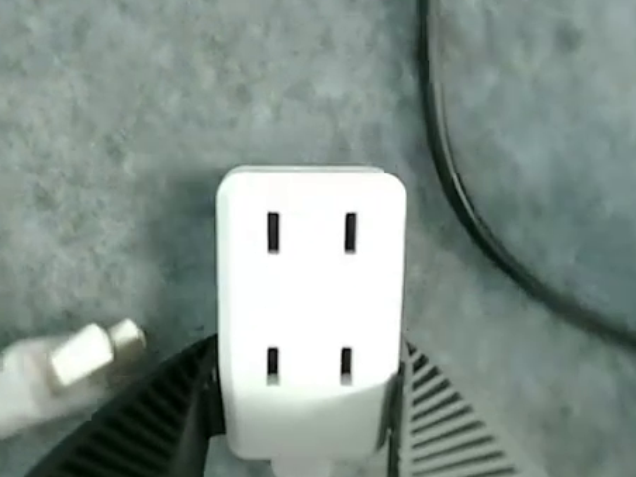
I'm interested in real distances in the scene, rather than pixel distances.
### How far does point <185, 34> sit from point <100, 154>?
That's roughly 3 cm.

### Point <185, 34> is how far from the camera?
Approximately 12 cm.

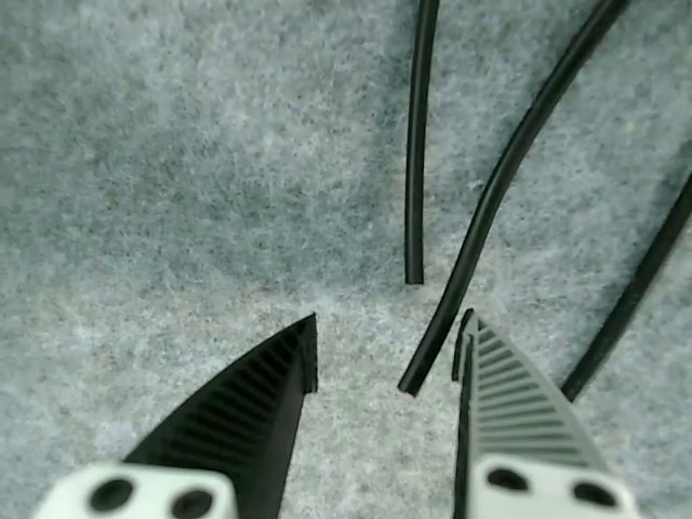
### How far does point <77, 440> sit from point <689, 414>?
That's roughly 19 cm.

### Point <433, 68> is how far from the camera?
Approximately 12 cm.

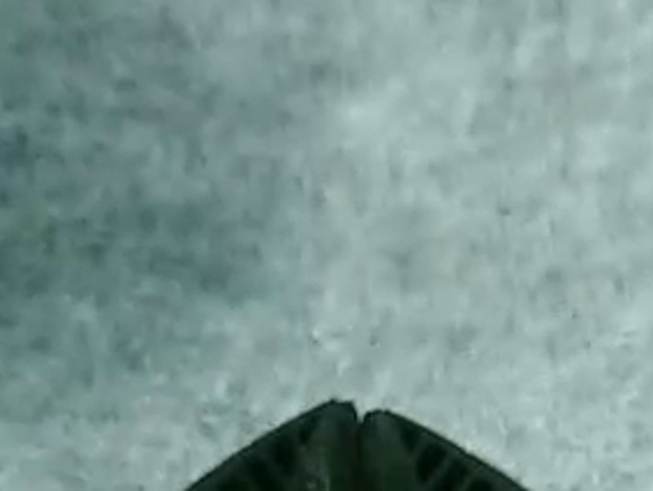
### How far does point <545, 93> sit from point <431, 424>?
That's roughly 5 cm.

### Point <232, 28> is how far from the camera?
Approximately 14 cm.

